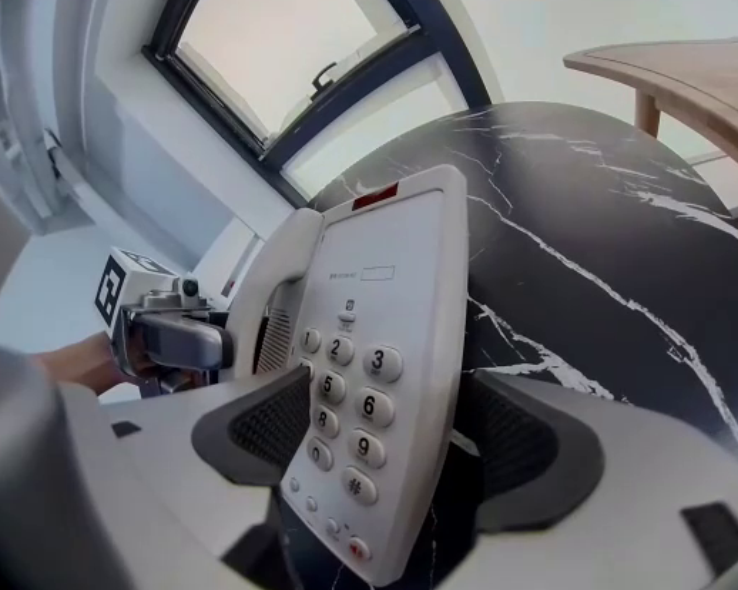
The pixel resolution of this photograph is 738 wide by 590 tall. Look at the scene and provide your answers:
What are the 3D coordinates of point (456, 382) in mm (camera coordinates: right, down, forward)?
(31, 32, 72)

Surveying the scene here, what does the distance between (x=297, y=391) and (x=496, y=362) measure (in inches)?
3.80

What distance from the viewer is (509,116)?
0.648 ft

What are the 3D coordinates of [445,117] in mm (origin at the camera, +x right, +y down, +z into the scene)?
(147, -349, 324)

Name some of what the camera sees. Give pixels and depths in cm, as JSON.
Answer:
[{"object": "keypad", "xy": [362, 409], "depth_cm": 8.4}]

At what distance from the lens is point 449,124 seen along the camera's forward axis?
0.29 m

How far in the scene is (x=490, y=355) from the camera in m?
0.10

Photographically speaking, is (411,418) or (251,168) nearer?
(411,418)

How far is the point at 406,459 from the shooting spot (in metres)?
0.07

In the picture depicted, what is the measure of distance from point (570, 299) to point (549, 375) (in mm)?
42

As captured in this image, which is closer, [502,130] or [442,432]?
[442,432]

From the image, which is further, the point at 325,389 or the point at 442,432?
the point at 325,389

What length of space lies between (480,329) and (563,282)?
0.06 meters

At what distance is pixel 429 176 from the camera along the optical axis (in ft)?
0.30

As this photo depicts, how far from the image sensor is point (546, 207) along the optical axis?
0.383 ft

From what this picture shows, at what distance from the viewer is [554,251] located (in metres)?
0.10

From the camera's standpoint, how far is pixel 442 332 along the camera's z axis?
7.3cm

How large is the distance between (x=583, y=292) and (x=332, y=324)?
13.3 centimetres
